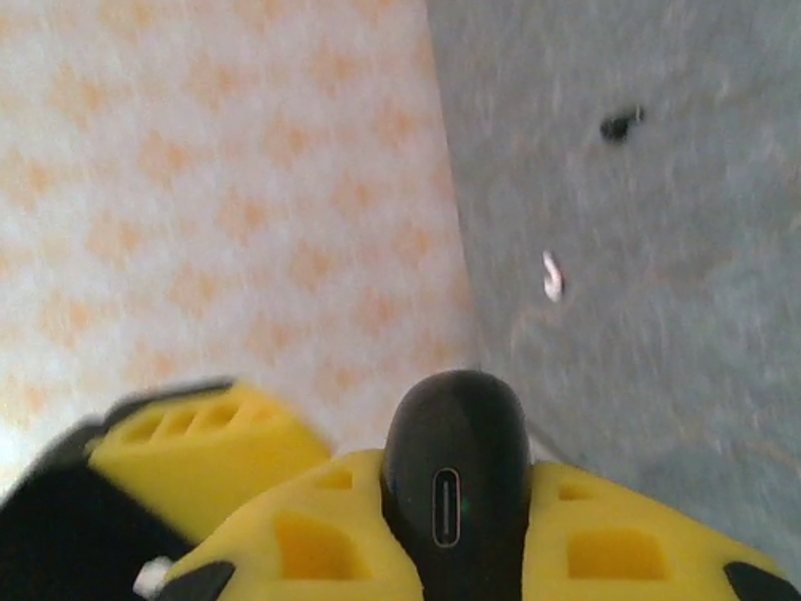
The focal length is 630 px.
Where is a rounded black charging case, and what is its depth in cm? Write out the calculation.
Pixel: (454, 484)
Edges: (383, 507), (527, 507)
Size in the image = 527 - 383 = 144 px
Physical size ~ 1.8 cm
Depth = focal length * physical size / size in the image = 630 * 1.8 / 144 = 7.9 cm
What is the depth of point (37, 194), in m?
0.605
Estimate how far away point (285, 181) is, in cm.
69.2
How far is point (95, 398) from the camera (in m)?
0.652
